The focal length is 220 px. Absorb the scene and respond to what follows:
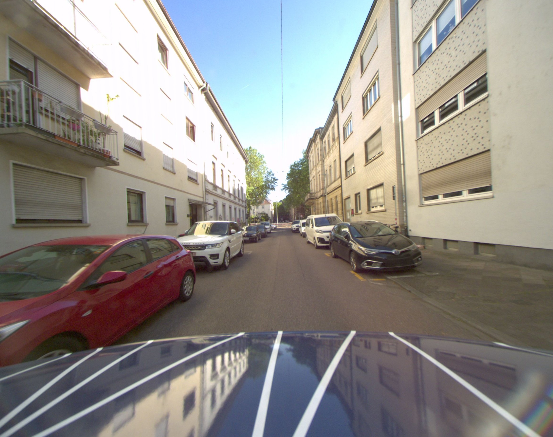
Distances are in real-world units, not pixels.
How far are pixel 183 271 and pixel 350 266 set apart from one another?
4.63 m

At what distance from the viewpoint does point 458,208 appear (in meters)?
7.06

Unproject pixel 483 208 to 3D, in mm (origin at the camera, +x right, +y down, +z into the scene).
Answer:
(6018, -280, 6159)

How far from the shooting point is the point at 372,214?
13.2 meters

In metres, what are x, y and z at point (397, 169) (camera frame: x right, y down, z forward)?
(5.83, -2.35, 10.29)

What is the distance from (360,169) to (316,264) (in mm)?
9554

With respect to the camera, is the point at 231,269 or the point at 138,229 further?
the point at 138,229

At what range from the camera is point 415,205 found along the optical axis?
9.39m

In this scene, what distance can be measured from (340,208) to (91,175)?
19.2m

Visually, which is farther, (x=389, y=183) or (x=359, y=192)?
(x=359, y=192)

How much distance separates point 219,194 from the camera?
2112 cm

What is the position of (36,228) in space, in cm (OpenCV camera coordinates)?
(-613, 27, 563)

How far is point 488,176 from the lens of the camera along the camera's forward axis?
20.0ft

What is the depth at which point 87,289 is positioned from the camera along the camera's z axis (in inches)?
98.9

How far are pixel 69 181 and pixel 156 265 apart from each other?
5200mm

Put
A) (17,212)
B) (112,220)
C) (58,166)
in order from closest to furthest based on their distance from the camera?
(17,212) < (58,166) < (112,220)

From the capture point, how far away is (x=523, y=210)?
16.8 feet

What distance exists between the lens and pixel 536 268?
4898mm

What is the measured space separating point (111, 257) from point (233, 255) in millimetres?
5750

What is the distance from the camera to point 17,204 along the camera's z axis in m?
5.25

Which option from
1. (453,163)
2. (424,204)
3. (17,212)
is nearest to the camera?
(17,212)

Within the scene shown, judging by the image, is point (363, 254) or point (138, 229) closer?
point (363, 254)

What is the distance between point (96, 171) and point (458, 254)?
41.4ft
